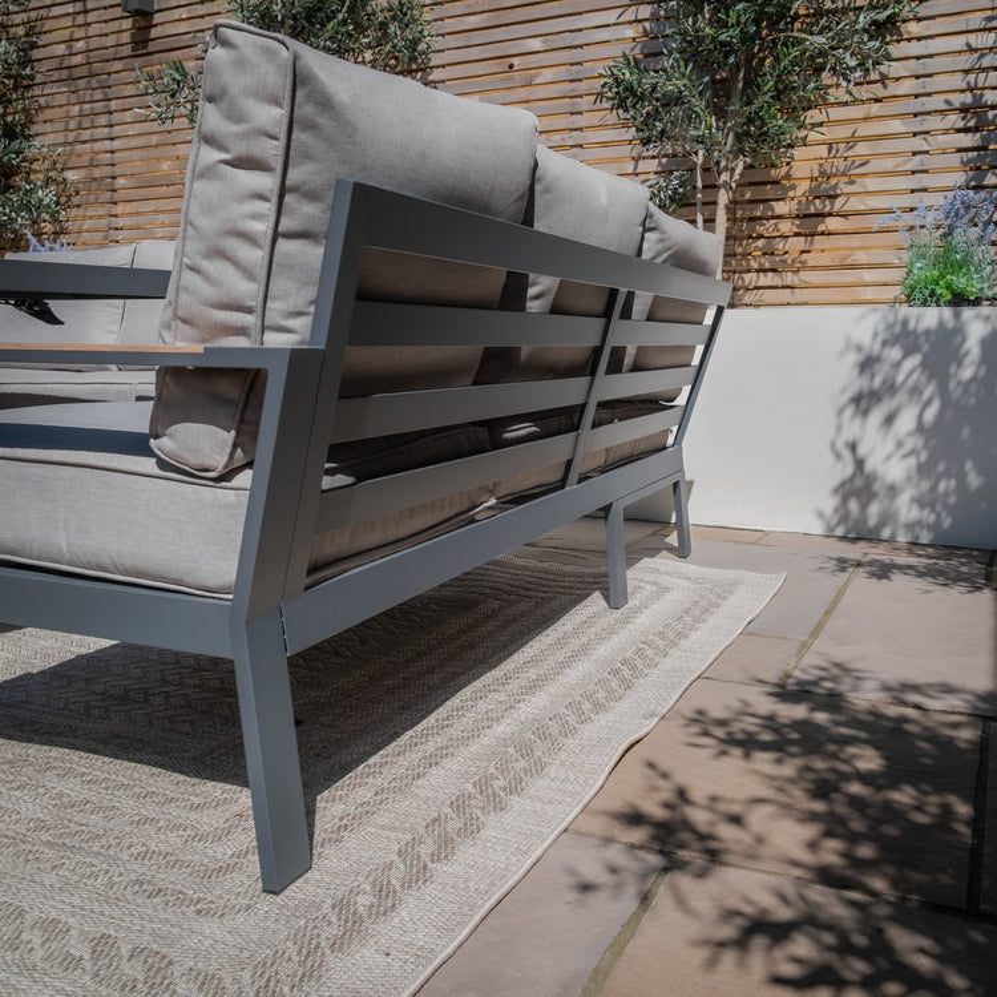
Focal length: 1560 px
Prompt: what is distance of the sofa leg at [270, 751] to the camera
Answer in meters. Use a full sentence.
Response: The estimated depth of the sofa leg at [270, 751] from the camera is 1.823 m.

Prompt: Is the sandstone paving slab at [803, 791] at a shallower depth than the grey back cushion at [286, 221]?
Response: no

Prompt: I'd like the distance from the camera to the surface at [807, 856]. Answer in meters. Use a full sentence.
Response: Seen from the camera, the surface at [807, 856] lies at a depth of 1.923 m.

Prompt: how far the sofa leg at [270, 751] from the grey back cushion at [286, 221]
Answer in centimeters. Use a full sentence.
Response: The grey back cushion at [286, 221] lies at a distance from the sofa leg at [270, 751] of about 62.1 cm.

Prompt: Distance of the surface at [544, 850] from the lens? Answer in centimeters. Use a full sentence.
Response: The surface at [544, 850] has a depth from the camera of 193.7 cm.

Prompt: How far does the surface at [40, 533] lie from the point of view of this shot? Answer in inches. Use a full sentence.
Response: Relative to the camera, the surface at [40, 533] sits at a depth of 77.3 in.

